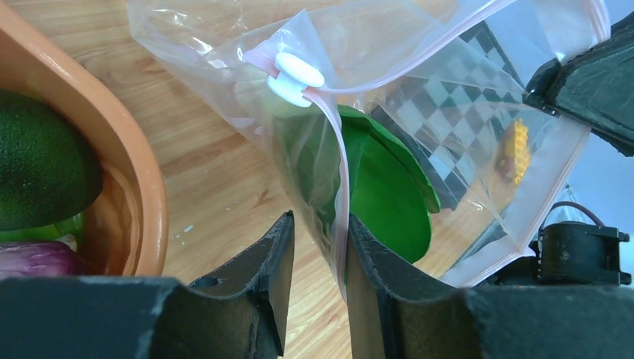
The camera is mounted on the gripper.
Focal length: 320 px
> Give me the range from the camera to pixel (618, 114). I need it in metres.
About 0.104 metres.
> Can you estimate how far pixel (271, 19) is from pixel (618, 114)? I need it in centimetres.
About 34.3 centimetres.
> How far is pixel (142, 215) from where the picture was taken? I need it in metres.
About 0.125 metres.
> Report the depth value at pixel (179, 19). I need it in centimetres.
About 31.3 centimetres.
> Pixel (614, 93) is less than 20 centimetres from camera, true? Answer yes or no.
Yes.
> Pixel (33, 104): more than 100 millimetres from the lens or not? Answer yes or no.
Yes.
